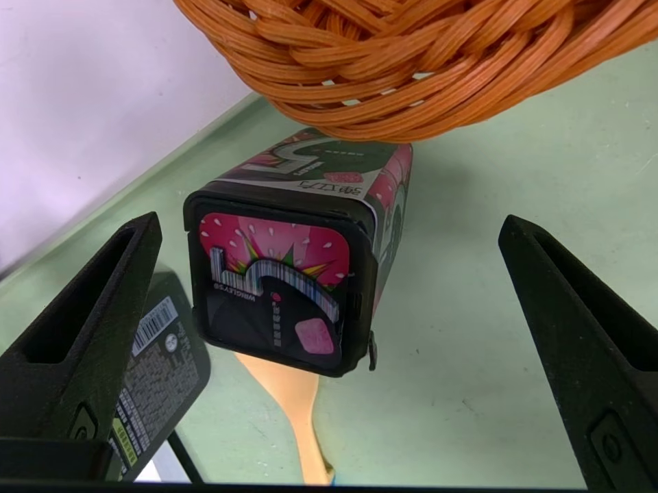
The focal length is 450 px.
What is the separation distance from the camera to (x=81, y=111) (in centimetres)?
19.2

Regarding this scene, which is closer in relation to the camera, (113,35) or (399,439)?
(113,35)

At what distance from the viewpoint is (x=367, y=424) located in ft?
0.707

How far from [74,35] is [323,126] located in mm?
164

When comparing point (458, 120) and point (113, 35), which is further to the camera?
point (113, 35)

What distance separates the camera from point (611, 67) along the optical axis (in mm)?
133

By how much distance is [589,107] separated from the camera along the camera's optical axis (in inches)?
5.46

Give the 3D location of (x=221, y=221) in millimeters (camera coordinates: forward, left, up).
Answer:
(92, 23, 5)

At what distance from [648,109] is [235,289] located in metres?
0.128

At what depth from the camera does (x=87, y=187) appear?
0.684 ft

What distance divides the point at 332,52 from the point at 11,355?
7.1 cm

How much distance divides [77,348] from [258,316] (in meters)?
0.039

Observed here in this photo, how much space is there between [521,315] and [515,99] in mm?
123

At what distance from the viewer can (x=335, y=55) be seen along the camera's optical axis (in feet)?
0.223

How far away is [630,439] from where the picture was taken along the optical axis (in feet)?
0.238

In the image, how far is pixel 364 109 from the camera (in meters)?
0.073

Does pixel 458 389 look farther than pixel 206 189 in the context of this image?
Yes

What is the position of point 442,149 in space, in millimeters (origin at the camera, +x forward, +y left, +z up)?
(155, -38, 33)

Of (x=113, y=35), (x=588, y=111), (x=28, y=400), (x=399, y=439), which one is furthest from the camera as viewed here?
(x=399, y=439)

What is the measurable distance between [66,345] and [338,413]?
16.3 centimetres

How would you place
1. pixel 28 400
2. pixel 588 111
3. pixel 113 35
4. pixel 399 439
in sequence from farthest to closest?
pixel 399 439
pixel 113 35
pixel 588 111
pixel 28 400

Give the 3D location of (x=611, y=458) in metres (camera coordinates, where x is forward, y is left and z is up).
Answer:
(0.077, -0.047, -0.035)

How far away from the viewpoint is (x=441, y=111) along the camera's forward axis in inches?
2.70
